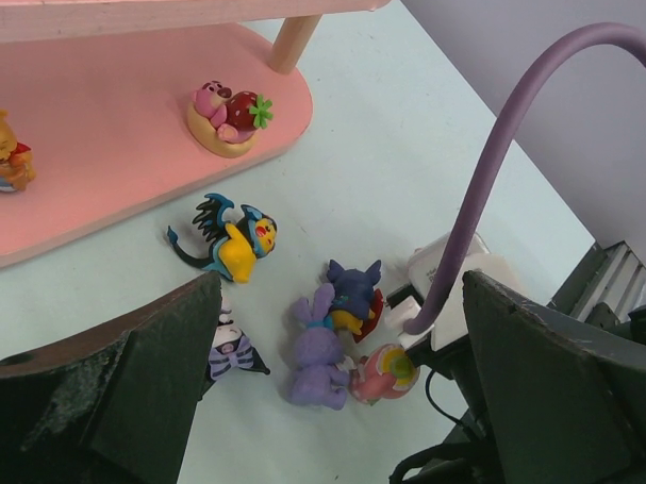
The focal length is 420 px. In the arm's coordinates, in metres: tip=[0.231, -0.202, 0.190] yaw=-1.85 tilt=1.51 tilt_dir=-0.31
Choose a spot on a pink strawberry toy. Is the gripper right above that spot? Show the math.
Pink strawberry toy: pixel (226, 117)
Going straight down, the gripper lands at: (213, 396)
Gap right in the picture ≈ -0.041 m (measured in the arm's xy plane; from this camera angle, the point appears right of the landing spot)
Gap up in the picture ≈ 0.191 m
Picture right, in the arm's axes = (cos(yaw), sin(yaw)) = (cos(-1.85), sin(-1.85)) = (-0.276, -0.961)
Picture up, in the arm's axes = (-sin(yaw), cos(yaw)) = (0.961, -0.276)
Move = gap right · picture right + gap up · picture up = -0.041 · (-0.276, -0.961) + 0.191 · (0.961, -0.276) = (0.195, -0.013) m
Goal = tip + move = (0.231, -0.202) + (0.195, -0.013) = (0.426, -0.215) m
Distance to move = √(0.195² + (-0.013)²) = 0.195 m
Lined up (within 0.02 m)? 0.195 ≥ 0.02, so no
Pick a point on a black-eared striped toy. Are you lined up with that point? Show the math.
Black-eared striped toy: pixel (229, 340)
Going straight down, the gripper lands at: (213, 396)
Gap right in the picture ≈ -0.002 m
Gap up in the picture ≈ 0.029 m
Picture right, in the arm's axes = (cos(yaw), sin(yaw)) = (cos(-1.85), sin(-1.85)) = (-0.276, -0.961)
Picture up, in the arm's axes = (-sin(yaw), cos(yaw)) = (0.961, -0.276)
Move = gap right · picture right + gap up · picture up = -0.002 · (-0.276, -0.961) + 0.029 · (0.961, -0.276) = (0.028, -0.006) m
Goal = tip + move = (0.231, -0.202) + (0.028, -0.006) = (0.259, -0.208) m
Distance to move = √(0.028² + (-0.006)²) = 0.029 m
Lined up (within 0.02 m)? 0.029 ≥ 0.02, so no
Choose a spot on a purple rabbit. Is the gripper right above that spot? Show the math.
Purple rabbit: pixel (316, 348)
Going straight down, the gripper lands at: (213, 396)
Gap right in the picture ≈ 0.058 m
Gap up in the picture ≈ 0.032 m
Picture right, in the arm's axes = (cos(yaw), sin(yaw)) = (cos(-1.85), sin(-1.85)) = (-0.276, -0.961)
Picture up, in the arm's axes = (-sin(yaw), cos(yaw)) = (0.961, -0.276)
Move = gap right · picture right + gap up · picture up = 0.058 · (-0.276, -0.961) + 0.032 · (0.961, -0.276) = (0.015, -0.065) m
Goal = tip + move = (0.231, -0.202) + (0.015, -0.065) = (0.246, -0.267) m
Distance to move = √(0.015² + (-0.065)²) = 0.067 m
Lined up (within 0.02 m)? 0.067 ≥ 0.02, so no
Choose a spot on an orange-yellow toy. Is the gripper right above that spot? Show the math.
Orange-yellow toy: pixel (13, 160)
Going straight down, the gripper lands at: (213, 396)
Gap right in the picture ≈ -0.150 m
Gap up in the picture ≈ 0.103 m
Picture right, in the arm's axes = (cos(yaw), sin(yaw)) = (cos(-1.85), sin(-1.85)) = (-0.276, -0.961)
Picture up, in the arm's axes = (-sin(yaw), cos(yaw)) = (0.961, -0.276)
Move = gap right · picture right + gap up · picture up = -0.150 · (-0.276, -0.961) + 0.103 · (0.961, -0.276) = (0.140, 0.116) m
Goal = tip + move = (0.231, -0.202) + (0.140, 0.116) = (0.371, -0.086) m
Distance to move = √(0.140² + 0.116²) = 0.182 m
Lined up (within 0.02 m)? 0.182 ≥ 0.02, so no
